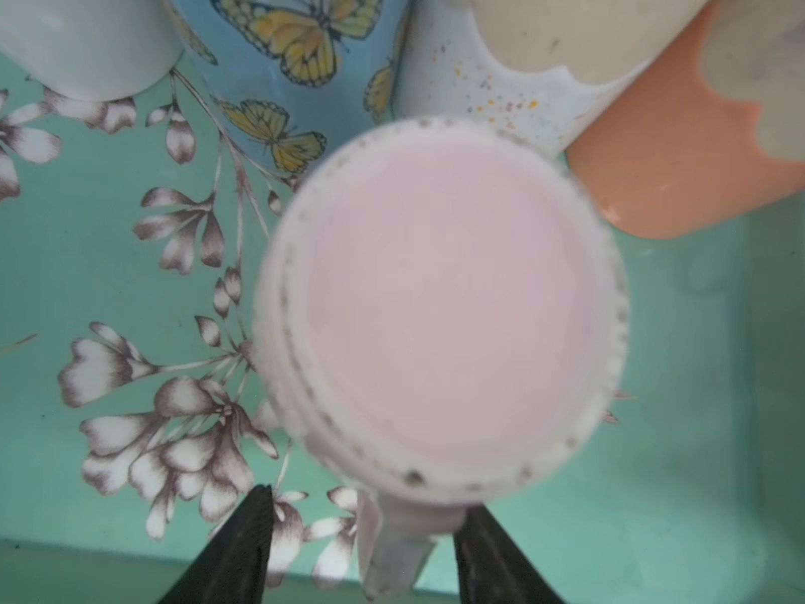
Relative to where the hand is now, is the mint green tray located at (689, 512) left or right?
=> right
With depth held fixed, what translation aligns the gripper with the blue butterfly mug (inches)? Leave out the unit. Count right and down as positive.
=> [-0.7, -4.0]
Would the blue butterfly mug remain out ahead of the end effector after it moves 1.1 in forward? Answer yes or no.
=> Yes
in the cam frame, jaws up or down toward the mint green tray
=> down
